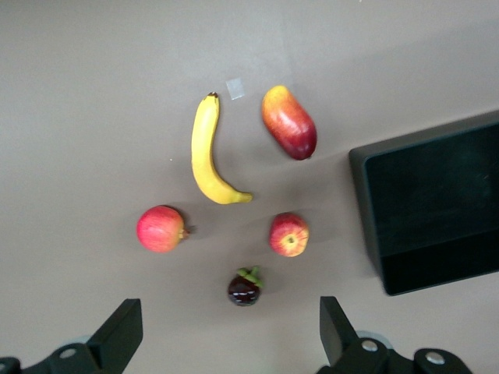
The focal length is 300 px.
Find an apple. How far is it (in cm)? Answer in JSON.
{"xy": [290, 233], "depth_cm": 49.8}
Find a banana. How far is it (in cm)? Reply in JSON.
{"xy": [203, 152], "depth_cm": 48.5}
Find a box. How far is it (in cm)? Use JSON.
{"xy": [367, 195], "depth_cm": 45.0}
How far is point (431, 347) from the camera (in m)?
0.639
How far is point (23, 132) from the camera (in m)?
0.506
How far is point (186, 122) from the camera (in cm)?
50.3
